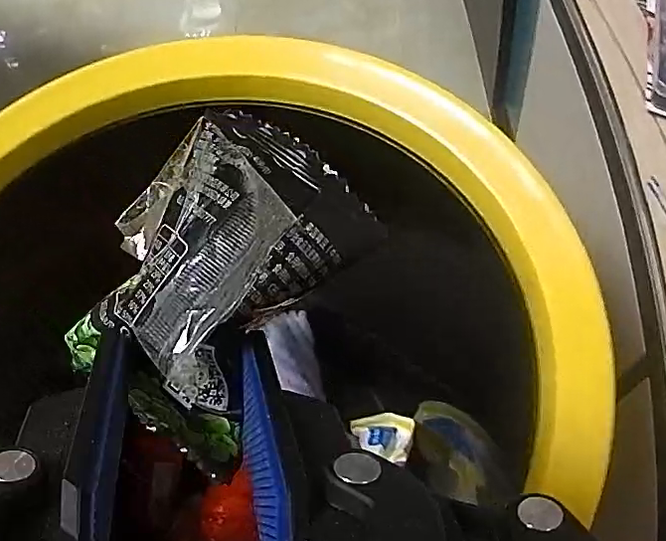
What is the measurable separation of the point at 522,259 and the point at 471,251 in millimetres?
35

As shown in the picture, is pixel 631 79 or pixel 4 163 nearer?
pixel 4 163

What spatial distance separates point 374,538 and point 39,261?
241 mm

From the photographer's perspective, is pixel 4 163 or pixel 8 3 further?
pixel 8 3

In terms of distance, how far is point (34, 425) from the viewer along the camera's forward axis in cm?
8.6

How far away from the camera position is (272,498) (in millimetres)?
82

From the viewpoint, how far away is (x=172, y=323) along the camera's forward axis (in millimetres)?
114

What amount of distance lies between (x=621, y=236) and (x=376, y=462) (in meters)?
0.287

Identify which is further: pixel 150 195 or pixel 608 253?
pixel 608 253

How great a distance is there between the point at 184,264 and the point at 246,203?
0.057 feet

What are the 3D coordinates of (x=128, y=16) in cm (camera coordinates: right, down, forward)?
(-38.5, -49.6, 106.8)

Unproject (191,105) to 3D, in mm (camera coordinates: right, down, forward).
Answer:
(-59, -69, 246)

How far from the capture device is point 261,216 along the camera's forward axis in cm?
11.6

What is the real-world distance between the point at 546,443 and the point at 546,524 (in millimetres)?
103

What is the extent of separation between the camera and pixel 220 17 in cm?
103.5

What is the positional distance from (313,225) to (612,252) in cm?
28.1

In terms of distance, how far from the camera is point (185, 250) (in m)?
0.120

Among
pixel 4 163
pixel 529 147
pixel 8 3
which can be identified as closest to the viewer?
pixel 4 163

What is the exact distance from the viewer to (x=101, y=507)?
0.075 m

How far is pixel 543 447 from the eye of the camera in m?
0.173

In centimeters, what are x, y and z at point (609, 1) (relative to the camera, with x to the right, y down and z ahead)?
(19.8, -16.9, 35.6)

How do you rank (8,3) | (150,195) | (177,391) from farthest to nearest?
(8,3) → (150,195) → (177,391)

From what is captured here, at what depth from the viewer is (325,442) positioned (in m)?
0.093
